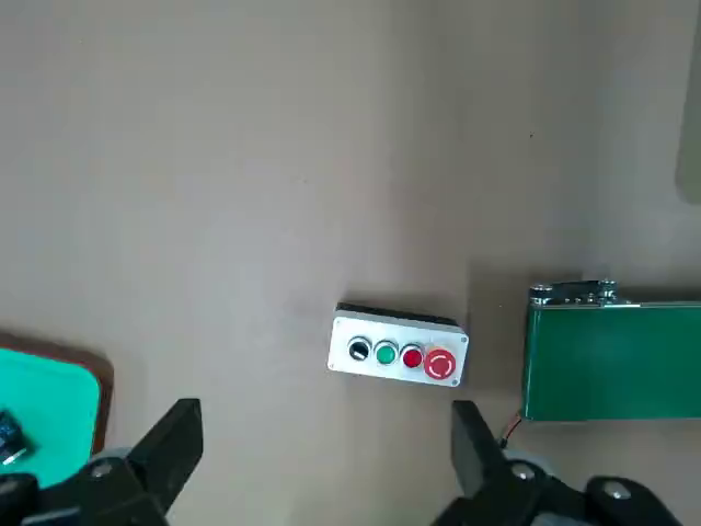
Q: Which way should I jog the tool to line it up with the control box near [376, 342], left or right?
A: right
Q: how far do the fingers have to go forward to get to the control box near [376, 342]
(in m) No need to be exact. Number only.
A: 0.37
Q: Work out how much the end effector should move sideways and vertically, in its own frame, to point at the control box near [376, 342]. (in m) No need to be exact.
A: 0.03 to the right / 0.09 down
